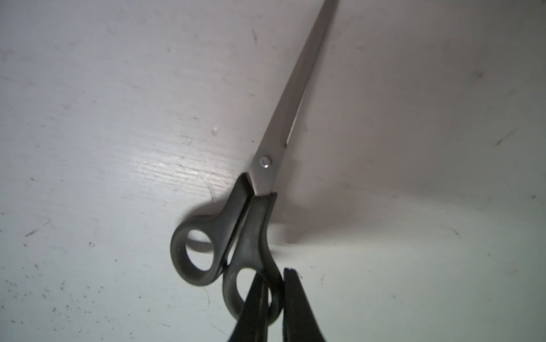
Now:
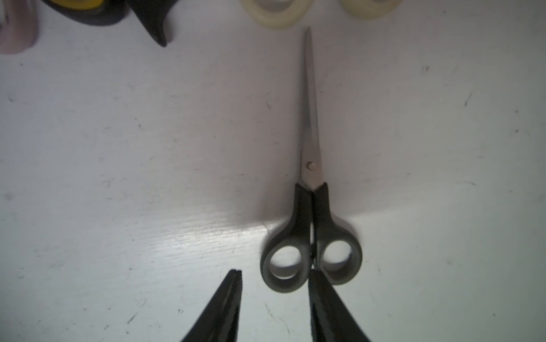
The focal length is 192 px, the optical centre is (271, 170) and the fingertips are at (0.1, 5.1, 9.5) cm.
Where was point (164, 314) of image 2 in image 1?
[71, 241]
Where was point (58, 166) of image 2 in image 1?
out of view
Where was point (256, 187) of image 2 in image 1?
[210, 142]
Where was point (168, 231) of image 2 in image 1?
[86, 152]
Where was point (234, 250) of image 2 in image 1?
[166, 203]
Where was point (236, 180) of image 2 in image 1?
[186, 123]
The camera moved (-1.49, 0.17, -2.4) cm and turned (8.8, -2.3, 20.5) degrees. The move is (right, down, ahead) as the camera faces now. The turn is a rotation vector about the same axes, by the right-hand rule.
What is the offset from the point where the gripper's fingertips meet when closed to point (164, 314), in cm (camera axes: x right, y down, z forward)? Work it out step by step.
Same point in image 1: (71, 241)
Lens distortion: small
With the camera's turn undone = (71, 241) rotated by (-8.8, 2.3, -20.5) degrees = (112, 343)
Parallax in x = 112 - 164 = -52 px
Pixels from centre = 112 - 271 = -159 px
Depth = (focal length × move right - pixels from centre × move ahead) / parallax = (192 × (-1.49) - (-159) × (-2.4)) / (-52) = (-286.08 - 381.6) / (-52) = -667.68 / (-52) = 12.8 cm
Right of the camera ≈ -7.2 cm
Down from the camera ≈ 9.0 cm
From the fingertips = (right, down, depth) - fingertips = (-7.2, 9.0, 12.8) - (0.1, 5.1, 9.5) = (-7.3, 3.9, 3.3) cm
Would closing now pinch that exact spot? no
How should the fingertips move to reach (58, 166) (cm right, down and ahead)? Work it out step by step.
Same point in image 1: out of view, so can't triangulate
Estimated depth ≈ 9.7 cm
Right of the camera ≈ -10.9 cm
Down from the camera ≈ -0.2 cm
From the fingertips = (right, down, depth) - fingertips = (-10.9, -0.2, 9.7) - (0.1, 5.1, 9.5) = (-11.0, -5.3, 0.2) cm
Would closing now pinch that exact spot? no
